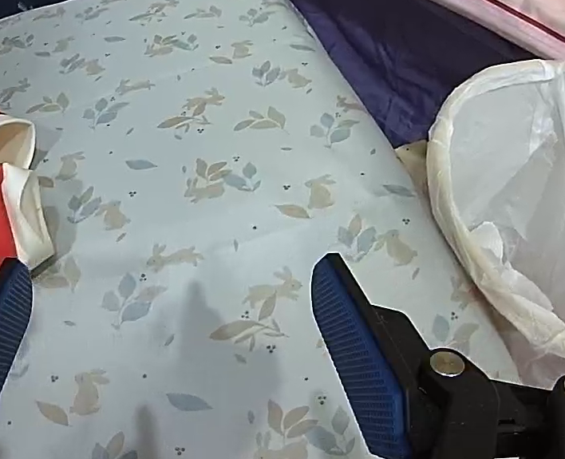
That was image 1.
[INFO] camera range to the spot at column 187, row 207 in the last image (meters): 0.282
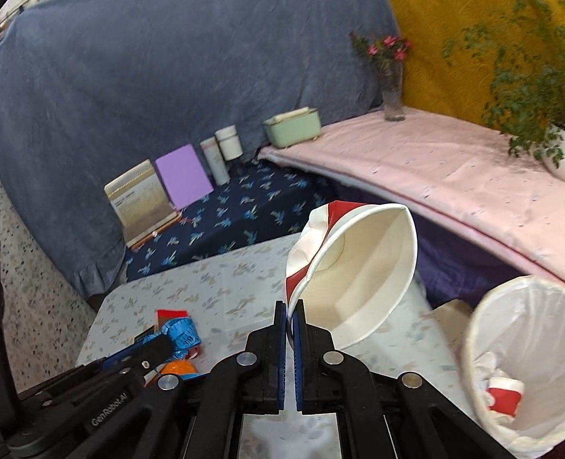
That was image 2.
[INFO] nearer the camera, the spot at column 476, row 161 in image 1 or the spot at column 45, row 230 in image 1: spot at column 45, row 230 in image 1
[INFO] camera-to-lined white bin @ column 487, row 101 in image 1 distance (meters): 0.344
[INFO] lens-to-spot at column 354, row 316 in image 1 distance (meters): 0.099
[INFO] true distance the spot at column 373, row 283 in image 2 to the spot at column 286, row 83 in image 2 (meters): 1.009
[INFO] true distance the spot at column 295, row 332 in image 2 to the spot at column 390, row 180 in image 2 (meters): 0.482
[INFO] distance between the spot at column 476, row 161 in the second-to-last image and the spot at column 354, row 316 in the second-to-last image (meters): 0.337
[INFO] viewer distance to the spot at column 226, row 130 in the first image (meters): 0.319
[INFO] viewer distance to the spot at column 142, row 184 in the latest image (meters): 0.834
